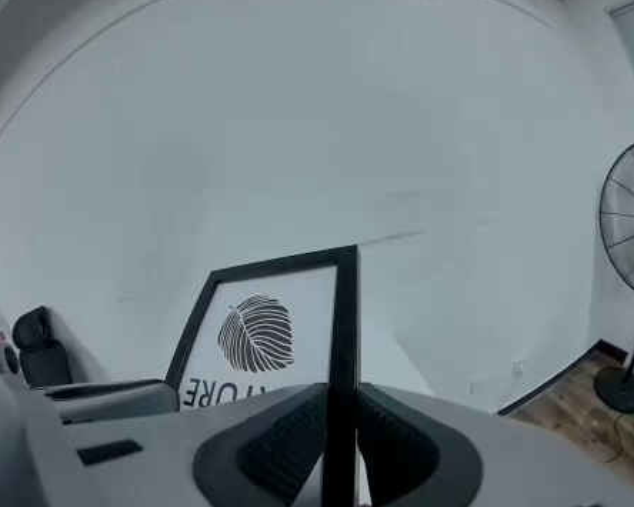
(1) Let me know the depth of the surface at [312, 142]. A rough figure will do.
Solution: 0.56 m.
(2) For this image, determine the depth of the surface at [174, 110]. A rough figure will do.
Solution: 0.54 m.
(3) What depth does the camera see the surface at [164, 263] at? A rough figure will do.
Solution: 0.60 m.
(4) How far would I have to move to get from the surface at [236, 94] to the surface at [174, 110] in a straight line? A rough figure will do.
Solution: 0.19 m.
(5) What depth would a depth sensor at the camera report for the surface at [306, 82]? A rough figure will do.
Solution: 0.54 m.
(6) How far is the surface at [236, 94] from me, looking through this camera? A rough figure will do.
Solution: 0.54 m.
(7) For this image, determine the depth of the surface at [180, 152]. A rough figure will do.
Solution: 0.55 m.
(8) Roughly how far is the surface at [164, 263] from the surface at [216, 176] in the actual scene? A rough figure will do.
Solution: 0.30 m.
